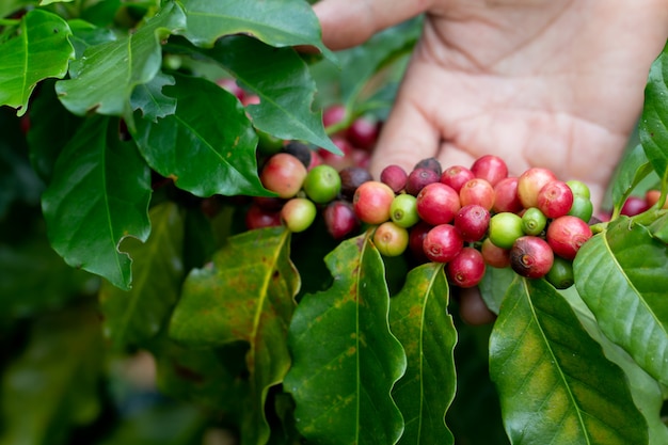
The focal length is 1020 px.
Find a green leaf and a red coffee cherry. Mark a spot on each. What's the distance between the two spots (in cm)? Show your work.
Green leaf: at (97, 202), depth ≈ 34.5 cm
Red coffee cherry: at (438, 203), depth ≈ 34.2 cm
Difference across the image ≈ 11.5 cm
Depth difference = 34.5 - 34.2 = 0.3 cm
Total distance = √(difference across the image² + depth difference²) = √(11.5² + 0.3²) = 11.5 cm
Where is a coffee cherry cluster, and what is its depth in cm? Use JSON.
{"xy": [478, 219], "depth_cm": 33.5}
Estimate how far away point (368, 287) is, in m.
0.34
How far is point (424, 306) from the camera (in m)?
0.34
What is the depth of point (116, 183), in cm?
34.6
